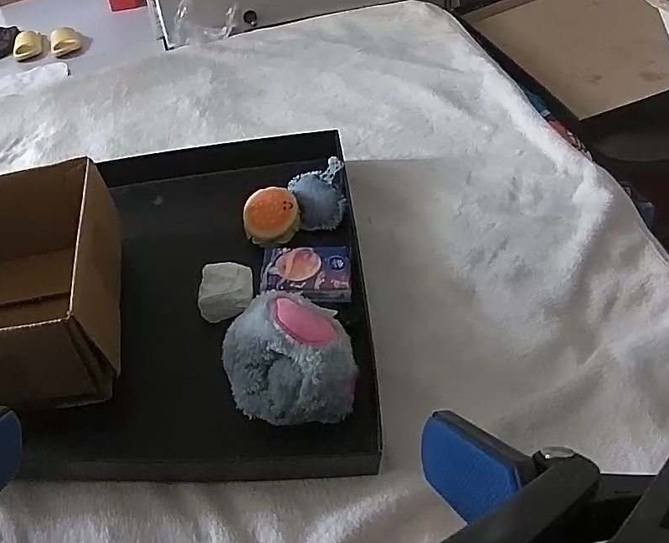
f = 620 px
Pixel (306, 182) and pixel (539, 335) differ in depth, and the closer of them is pixel (539, 335).
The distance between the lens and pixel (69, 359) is 374 mm.
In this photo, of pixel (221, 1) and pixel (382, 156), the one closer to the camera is pixel (382, 156).
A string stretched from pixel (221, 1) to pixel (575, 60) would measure 1172 mm.
